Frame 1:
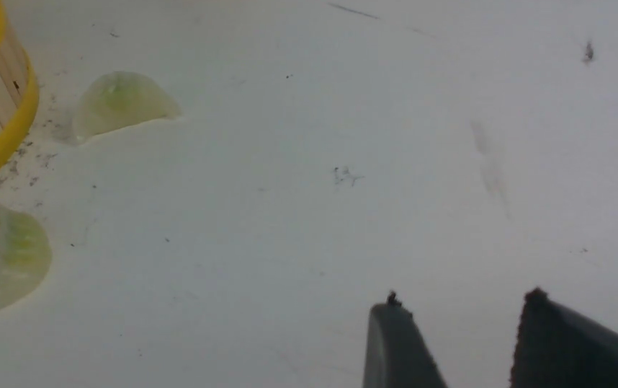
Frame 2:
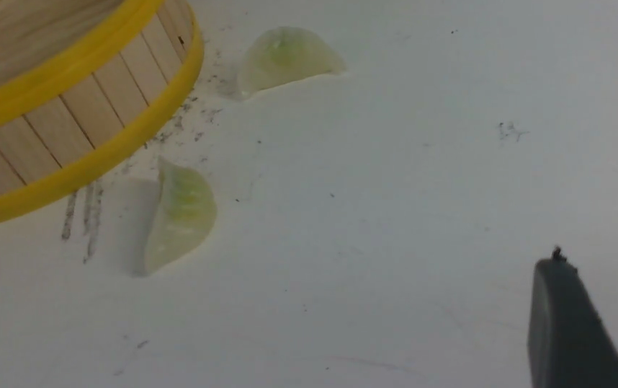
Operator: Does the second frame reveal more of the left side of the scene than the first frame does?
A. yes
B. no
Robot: A. yes
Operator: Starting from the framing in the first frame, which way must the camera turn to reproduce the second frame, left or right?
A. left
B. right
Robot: A. left
